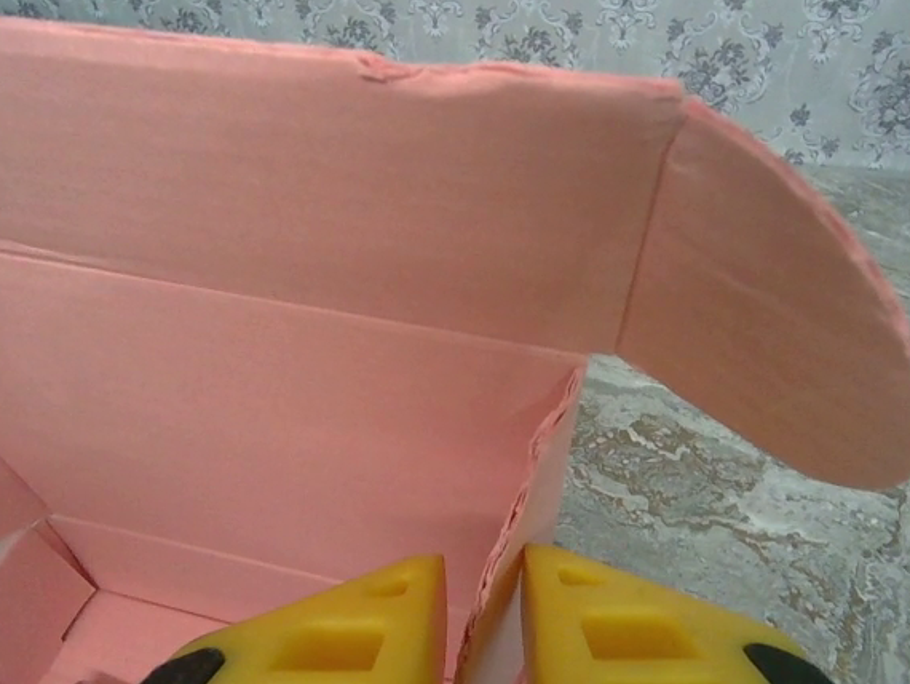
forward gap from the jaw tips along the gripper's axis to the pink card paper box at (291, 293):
1.6 cm
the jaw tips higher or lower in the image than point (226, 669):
higher
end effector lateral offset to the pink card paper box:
2.8 cm to the left
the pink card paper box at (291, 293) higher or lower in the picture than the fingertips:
higher
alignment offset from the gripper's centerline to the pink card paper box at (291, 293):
2.8 cm to the left and 4.0 cm up
